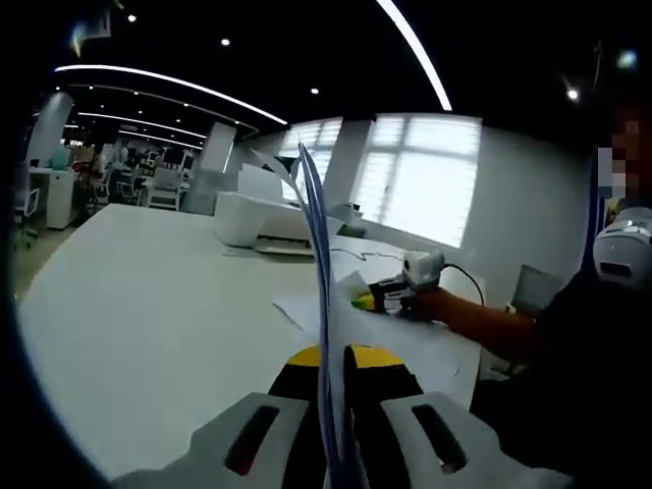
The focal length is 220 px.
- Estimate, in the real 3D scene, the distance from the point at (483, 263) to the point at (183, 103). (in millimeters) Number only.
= 6086
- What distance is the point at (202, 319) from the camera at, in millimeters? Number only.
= 222
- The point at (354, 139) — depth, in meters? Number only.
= 3.239
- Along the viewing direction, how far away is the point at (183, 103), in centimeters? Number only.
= 295.1
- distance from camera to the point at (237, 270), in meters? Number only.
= 0.424
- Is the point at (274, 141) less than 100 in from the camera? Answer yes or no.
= no
